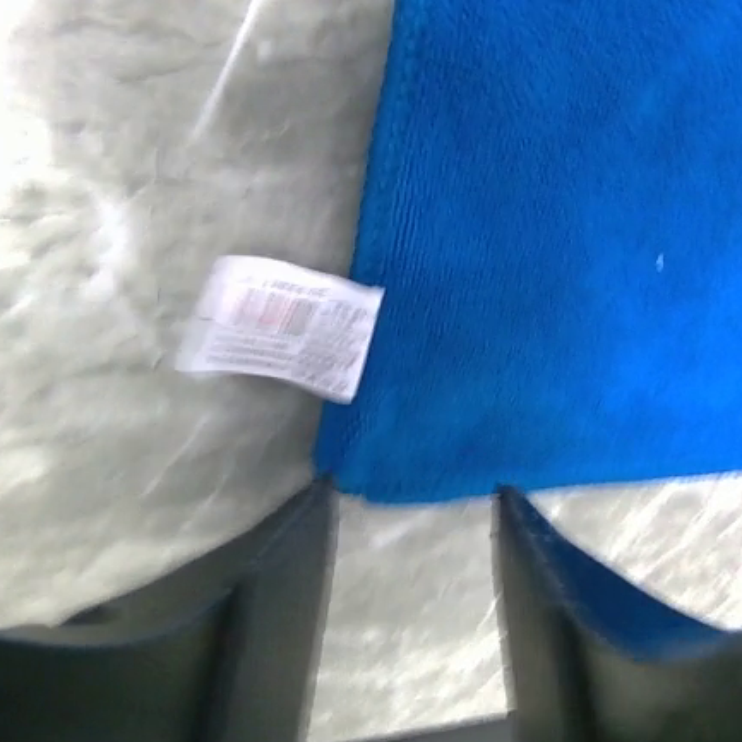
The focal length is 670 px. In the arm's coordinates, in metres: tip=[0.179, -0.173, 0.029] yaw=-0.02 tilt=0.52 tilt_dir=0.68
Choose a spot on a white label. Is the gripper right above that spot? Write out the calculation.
White label: pixel (273, 317)
Spot straight below the gripper: (384, 450)
Gap right in the image ≈ -0.022 m
Gap up in the image ≈ 0.038 m
Image right, in the arm's axes = (cos(yaw), sin(yaw)) = (cos(-0.02), sin(-0.02)) = (1.000, -0.020)
Image up, in the arm's axes = (-sin(yaw), cos(yaw)) = (0.020, 1.000)
Move = gap right × image right + gap up × image up = -0.022 × (1.000, -0.020) + 0.038 × (0.020, 1.000) = (-0.021, 0.038) m
New position = tip + move = (0.179, -0.173) + (-0.021, 0.038) = (0.158, -0.135) m
Length of the move = √((-0.021)² + 0.038²) = 0.043 m
Lined up (within 0.02 m)? 0.043 ≥ 0.02, so no
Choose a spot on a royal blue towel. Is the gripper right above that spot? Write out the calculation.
Royal blue towel: pixel (676, 235)
Spot straight below the gripper: (384, 450)
Gap right in the image ≈ 0.073 m
Gap up in the image ≈ 0.046 m
Image right, in the arm's axes = (cos(yaw), sin(yaw)) = (cos(-0.02), sin(-0.02)) = (1.000, -0.020)
Image up, in the arm's axes = (-sin(yaw), cos(yaw)) = (0.020, 1.000)
Move = gap right × image right + gap up × image up = 0.073 × (1.000, -0.020) + 0.046 × (0.020, 1.000) = (0.074, 0.045) m
New position = tip + move = (0.179, -0.173) + (0.074, 0.045) = (0.253, -0.128) m
Length of the move = √(0.074² + 0.045²) = 0.087 m
Lined up (within 0.02 m)? 0.087 ≥ 0.02, so no
